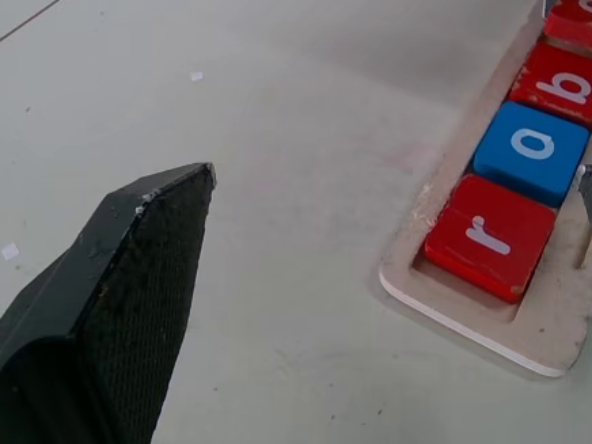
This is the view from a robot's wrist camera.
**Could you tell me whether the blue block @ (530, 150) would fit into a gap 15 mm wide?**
No.

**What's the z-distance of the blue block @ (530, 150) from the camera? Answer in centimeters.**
18.2

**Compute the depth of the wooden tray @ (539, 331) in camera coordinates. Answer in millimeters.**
150

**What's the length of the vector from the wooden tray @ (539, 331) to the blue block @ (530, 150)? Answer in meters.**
0.061

